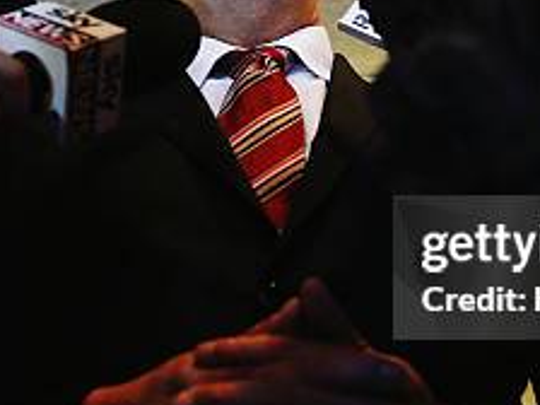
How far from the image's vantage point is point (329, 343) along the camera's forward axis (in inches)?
42.8

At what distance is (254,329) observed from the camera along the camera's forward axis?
115cm

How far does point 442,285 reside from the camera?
1232mm

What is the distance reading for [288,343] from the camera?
1081 millimetres

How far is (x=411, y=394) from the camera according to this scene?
3.51ft

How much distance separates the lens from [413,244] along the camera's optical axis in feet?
4.08

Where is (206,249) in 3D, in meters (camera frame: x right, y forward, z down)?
(-0.06, 1.28, 0.05)

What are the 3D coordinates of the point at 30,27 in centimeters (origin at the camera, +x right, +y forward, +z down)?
(-20, 103, -14)

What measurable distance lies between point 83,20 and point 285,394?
1.16 feet

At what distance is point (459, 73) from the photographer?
2.32 ft

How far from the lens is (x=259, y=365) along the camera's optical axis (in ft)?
3.52

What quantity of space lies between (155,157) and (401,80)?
66 centimetres

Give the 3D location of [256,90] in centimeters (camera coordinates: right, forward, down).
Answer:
(-2, 147, -13)

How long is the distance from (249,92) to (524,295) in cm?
45

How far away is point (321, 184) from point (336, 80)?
0.66 ft

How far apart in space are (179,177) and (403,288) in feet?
0.88

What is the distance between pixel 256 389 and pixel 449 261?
0.77 ft

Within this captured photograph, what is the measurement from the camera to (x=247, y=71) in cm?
150
